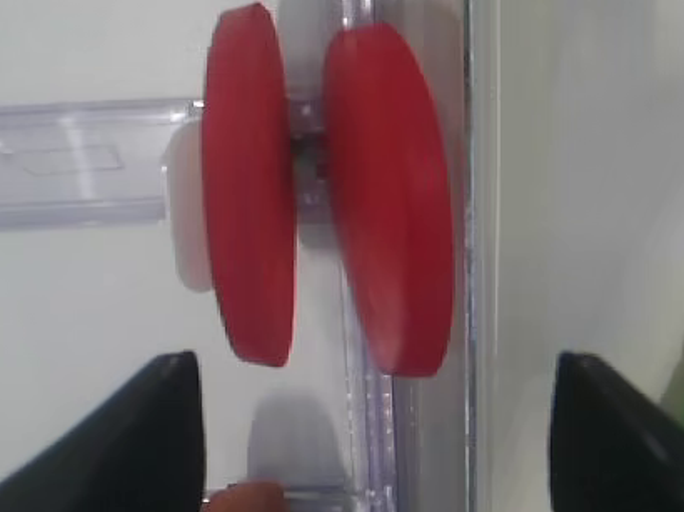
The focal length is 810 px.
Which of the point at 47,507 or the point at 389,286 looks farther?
the point at 389,286

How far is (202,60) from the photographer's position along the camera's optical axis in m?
0.220

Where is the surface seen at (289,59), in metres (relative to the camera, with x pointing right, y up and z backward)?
(-0.014, 0.053, -0.219)

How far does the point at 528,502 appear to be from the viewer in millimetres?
267

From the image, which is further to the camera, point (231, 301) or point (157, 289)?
point (157, 289)

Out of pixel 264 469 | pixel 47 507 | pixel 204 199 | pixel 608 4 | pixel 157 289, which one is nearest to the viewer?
pixel 47 507

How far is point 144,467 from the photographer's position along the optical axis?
0.316ft

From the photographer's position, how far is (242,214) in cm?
14.9

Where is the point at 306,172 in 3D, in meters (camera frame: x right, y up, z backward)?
(-0.010, 0.023, -0.227)

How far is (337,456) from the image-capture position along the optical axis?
0.869 feet

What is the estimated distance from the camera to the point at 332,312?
0.246 metres

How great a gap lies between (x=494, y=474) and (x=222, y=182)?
0.159 meters

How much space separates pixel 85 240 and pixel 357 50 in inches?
4.48

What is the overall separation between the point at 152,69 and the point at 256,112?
0.078 m

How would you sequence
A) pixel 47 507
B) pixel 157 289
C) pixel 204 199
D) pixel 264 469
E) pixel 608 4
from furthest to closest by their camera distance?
pixel 264 469 > pixel 157 289 > pixel 608 4 > pixel 204 199 > pixel 47 507

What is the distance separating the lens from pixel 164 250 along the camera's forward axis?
0.240 m

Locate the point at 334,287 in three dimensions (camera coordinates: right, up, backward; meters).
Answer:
(-0.002, -0.009, -0.243)

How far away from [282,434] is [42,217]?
0.098 metres

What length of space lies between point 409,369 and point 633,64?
10.8 centimetres

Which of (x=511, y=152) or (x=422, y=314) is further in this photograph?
(x=511, y=152)

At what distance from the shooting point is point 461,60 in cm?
21.7

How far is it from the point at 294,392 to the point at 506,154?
9.8 cm

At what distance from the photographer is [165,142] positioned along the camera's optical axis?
0.747 feet
